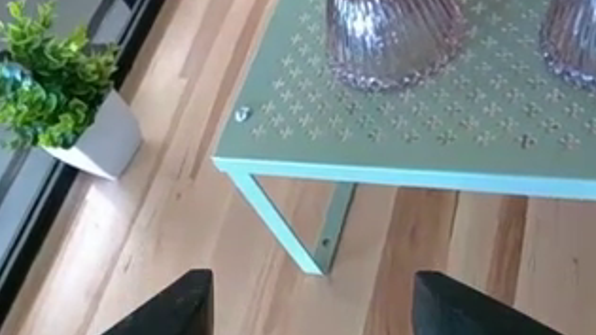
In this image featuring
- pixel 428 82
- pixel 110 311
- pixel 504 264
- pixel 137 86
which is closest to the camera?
pixel 428 82

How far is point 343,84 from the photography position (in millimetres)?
325

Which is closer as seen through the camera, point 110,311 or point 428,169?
point 428,169

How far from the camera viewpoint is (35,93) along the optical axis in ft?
1.58

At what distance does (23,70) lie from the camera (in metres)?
0.48

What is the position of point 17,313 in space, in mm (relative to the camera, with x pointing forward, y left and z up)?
(525, 251, -130)

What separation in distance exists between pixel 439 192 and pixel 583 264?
4.15 inches

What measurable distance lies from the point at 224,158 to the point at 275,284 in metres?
0.15

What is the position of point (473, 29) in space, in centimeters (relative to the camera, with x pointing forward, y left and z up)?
(31.5, -8.7, 6.8)

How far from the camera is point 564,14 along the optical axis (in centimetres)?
26.5

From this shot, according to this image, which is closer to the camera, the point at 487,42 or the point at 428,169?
the point at 428,169

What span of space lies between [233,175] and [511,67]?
15.0cm

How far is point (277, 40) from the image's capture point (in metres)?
0.36

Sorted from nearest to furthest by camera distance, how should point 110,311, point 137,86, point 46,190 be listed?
point 110,311 → point 46,190 → point 137,86

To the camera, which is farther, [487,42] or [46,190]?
[46,190]

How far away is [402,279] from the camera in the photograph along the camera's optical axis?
41.6 centimetres

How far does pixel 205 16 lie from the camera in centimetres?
67.5

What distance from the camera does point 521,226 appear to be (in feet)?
1.35

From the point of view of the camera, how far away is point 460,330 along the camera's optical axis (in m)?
0.08

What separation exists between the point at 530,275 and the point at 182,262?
0.26 m

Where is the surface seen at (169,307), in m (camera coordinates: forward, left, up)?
(0.086, 0.019, -0.020)

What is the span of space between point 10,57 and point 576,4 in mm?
400

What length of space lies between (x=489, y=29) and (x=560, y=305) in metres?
0.17
